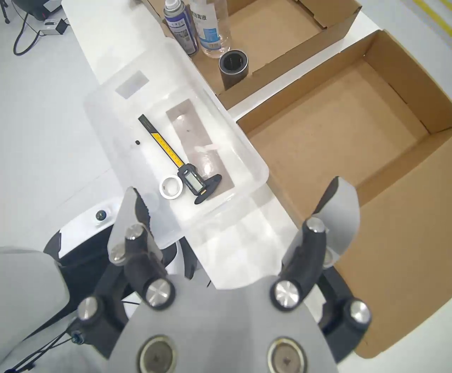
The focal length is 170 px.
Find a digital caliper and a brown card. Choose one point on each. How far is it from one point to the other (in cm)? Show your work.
Digital caliper: at (165, 148), depth ≈ 34.7 cm
Brown card: at (190, 127), depth ≈ 35.3 cm
Difference in the image plane ≈ 6.8 cm
Depth difference = 35.3 − 34.7 = 0.6 cm
Straight-line distance = √(difference in the image plane² + depth difference²) = √(6.8² + 0.6²) = 6.8 cm
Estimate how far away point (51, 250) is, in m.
0.77
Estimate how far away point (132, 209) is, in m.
0.10
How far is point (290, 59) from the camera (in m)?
0.30
